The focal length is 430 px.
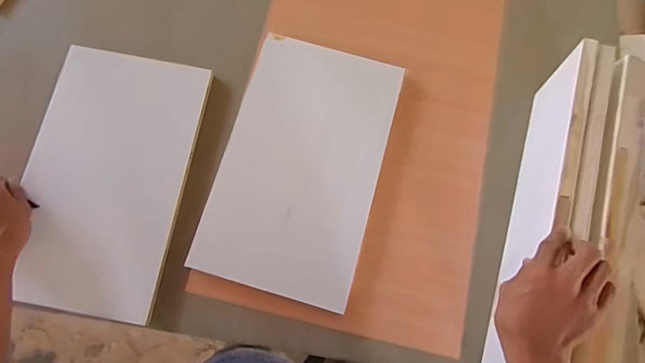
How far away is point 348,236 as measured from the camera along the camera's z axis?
648 millimetres

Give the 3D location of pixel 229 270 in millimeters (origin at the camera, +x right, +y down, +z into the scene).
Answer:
(-137, 130, 630)

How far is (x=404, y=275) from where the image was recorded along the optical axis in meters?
0.657

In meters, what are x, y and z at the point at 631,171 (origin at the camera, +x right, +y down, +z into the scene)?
(0.372, -0.012, 0.547)

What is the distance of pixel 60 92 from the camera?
2.154ft

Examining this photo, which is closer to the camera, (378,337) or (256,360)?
(256,360)

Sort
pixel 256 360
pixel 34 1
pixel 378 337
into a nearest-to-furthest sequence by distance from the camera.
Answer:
pixel 256 360
pixel 378 337
pixel 34 1

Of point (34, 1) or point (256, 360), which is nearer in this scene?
point (256, 360)

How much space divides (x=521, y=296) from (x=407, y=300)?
8.22 inches

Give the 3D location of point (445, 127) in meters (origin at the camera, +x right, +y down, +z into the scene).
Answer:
(0.194, -0.086, 0.697)

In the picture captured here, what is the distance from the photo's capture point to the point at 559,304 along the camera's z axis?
1.471ft

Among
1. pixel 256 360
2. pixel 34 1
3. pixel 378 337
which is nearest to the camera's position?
pixel 256 360

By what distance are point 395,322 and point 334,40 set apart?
444mm

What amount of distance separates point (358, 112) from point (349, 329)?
0.328m

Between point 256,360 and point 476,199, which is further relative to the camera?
point 476,199

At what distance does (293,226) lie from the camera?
64.9 cm

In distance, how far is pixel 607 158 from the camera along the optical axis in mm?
554

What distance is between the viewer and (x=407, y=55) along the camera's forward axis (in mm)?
689

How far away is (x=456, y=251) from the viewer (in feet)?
2.174

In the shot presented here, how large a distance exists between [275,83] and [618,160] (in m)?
0.479

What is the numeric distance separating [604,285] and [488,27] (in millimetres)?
406

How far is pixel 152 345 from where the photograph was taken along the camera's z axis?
1.300m

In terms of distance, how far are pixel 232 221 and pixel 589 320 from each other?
44.7cm
